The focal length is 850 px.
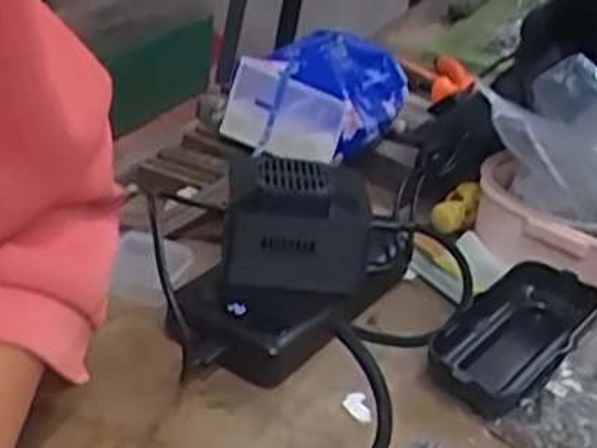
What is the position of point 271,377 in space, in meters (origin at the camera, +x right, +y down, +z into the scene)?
(-0.013, 0.074, 0.410)

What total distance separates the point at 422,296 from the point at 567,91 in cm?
14.6

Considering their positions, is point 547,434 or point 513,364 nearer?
point 547,434

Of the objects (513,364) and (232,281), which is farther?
(513,364)

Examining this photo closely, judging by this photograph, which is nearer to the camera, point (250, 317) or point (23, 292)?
point (23, 292)

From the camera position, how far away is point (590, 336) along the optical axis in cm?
45.1

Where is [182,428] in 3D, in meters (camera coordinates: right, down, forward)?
(-0.053, 0.093, 0.387)

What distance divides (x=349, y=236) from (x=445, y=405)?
0.10 metres

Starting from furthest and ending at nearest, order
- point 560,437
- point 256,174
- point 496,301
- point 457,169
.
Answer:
1. point 457,169
2. point 496,301
3. point 256,174
4. point 560,437

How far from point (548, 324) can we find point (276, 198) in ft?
0.56

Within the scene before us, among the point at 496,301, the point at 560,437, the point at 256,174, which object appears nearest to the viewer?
the point at 560,437

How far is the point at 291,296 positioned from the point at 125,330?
0.287ft

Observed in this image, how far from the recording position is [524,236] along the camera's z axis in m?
0.49

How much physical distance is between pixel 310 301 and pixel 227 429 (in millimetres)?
80

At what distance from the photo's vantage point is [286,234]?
1.428 feet

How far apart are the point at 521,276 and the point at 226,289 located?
0.17 metres

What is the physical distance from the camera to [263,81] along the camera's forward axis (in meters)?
0.57

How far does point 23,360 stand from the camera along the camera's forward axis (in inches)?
11.61

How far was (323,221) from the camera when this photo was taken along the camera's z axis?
436 millimetres

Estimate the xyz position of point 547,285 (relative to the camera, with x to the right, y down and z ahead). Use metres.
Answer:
(0.139, 0.034, 0.482)

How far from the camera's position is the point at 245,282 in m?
0.44

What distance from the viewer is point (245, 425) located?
0.40 meters

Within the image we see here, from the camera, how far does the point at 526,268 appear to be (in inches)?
19.00
